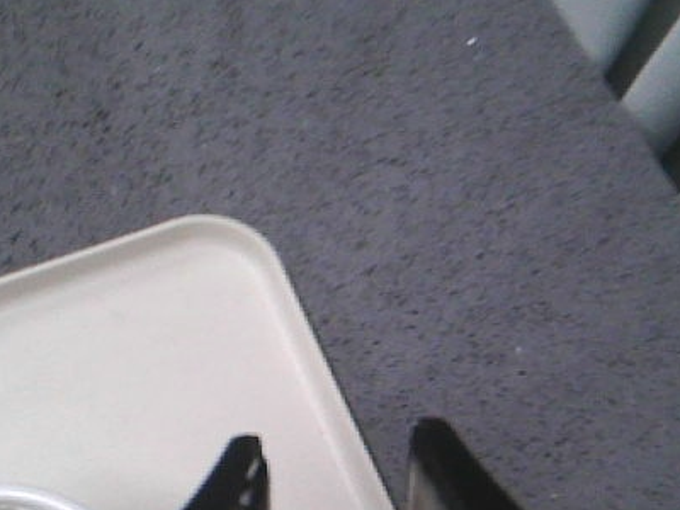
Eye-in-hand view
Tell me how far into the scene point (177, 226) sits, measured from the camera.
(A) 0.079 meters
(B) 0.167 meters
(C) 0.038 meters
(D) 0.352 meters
D

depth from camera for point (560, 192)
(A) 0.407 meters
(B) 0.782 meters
A

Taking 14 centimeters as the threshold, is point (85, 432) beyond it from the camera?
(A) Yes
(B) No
A

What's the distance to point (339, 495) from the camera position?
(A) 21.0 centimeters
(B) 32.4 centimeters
B

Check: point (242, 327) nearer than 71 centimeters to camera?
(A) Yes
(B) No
A

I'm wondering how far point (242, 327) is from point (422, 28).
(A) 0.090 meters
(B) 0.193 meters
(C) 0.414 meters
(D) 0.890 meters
B

